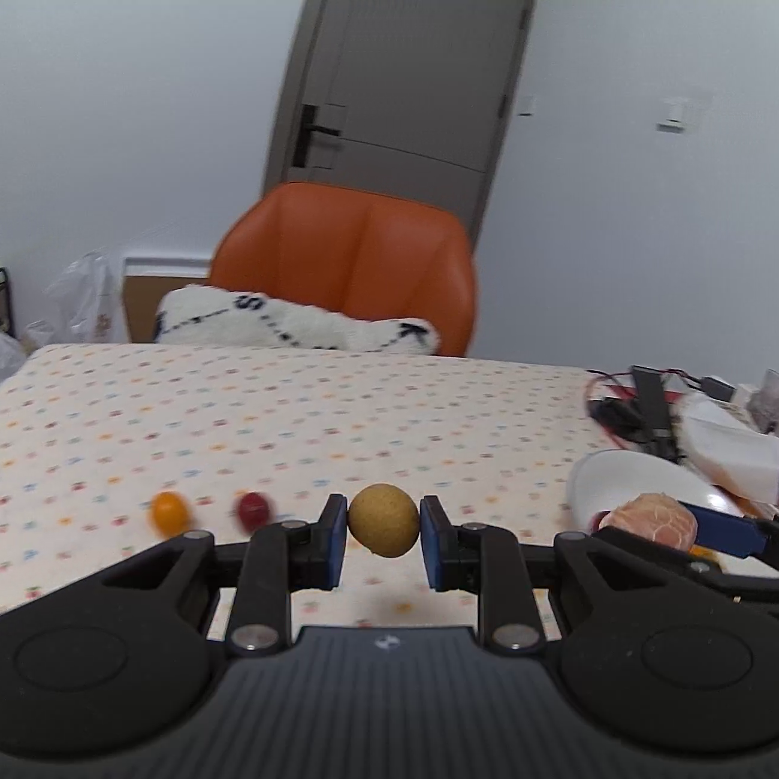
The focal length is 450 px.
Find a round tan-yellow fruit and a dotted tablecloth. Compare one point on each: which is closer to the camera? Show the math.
Round tan-yellow fruit: at (383, 519), depth ≈ 14.8 cm
Dotted tablecloth: at (271, 420), depth ≈ 35.3 cm
Comparison: 14.8 < 35.3
Closer to the camera: round tan-yellow fruit
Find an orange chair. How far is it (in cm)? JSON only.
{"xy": [349, 264], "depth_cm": 79.5}
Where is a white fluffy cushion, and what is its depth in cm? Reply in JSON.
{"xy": [295, 321], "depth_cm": 70.5}
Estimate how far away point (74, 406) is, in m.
0.302
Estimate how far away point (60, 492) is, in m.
0.225
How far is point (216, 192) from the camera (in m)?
1.369
